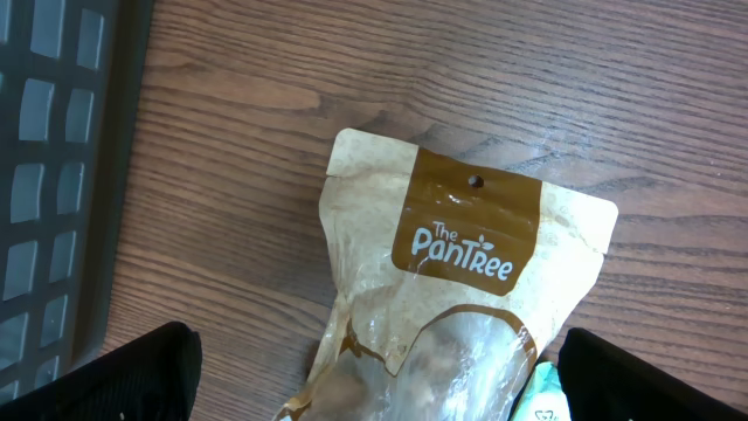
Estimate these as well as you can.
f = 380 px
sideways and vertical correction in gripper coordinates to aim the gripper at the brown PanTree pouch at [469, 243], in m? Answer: Right: 0.05 metres, down: 0.02 metres
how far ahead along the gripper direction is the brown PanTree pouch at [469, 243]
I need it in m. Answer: About 0.09 metres
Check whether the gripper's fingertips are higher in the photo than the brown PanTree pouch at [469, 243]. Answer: No
